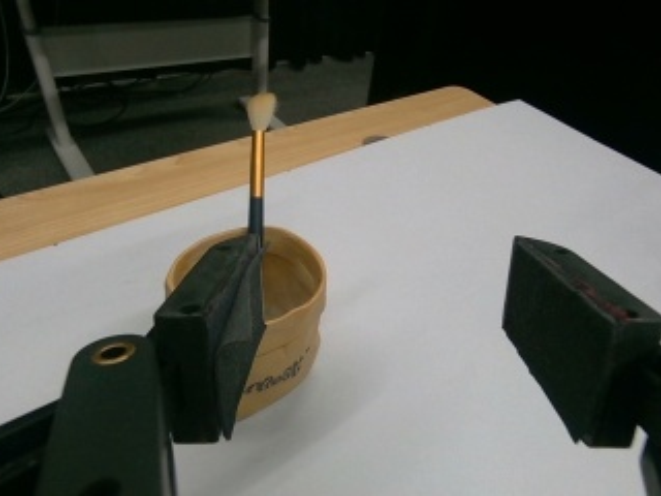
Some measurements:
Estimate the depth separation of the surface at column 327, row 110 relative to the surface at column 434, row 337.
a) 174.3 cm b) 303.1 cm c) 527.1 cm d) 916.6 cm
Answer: a) 174.3 cm
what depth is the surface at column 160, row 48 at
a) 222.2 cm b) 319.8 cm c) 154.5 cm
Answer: c) 154.5 cm
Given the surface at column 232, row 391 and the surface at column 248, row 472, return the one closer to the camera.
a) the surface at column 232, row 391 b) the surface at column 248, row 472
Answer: a) the surface at column 232, row 391
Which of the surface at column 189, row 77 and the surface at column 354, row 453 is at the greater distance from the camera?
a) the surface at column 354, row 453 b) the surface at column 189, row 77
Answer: b) the surface at column 189, row 77
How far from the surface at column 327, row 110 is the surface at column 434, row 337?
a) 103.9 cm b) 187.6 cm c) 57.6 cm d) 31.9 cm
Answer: b) 187.6 cm
